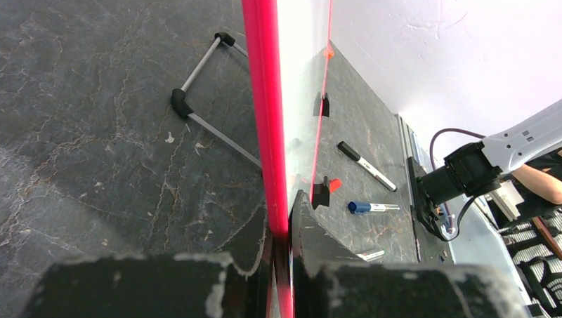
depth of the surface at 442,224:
58.1 cm
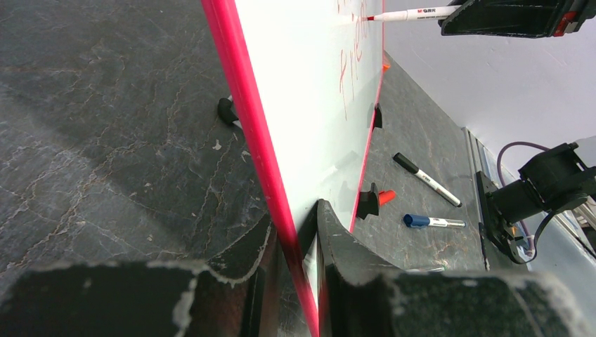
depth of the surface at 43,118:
17.0 cm
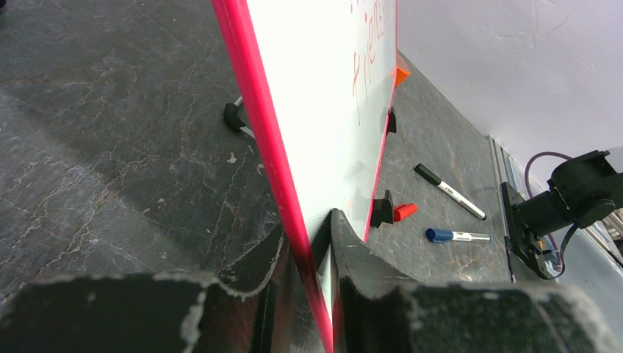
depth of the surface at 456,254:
36.5 cm
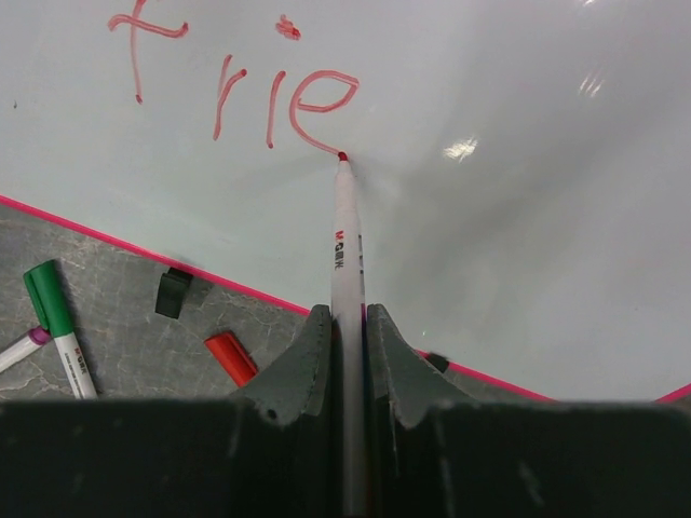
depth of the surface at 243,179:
20.2 cm
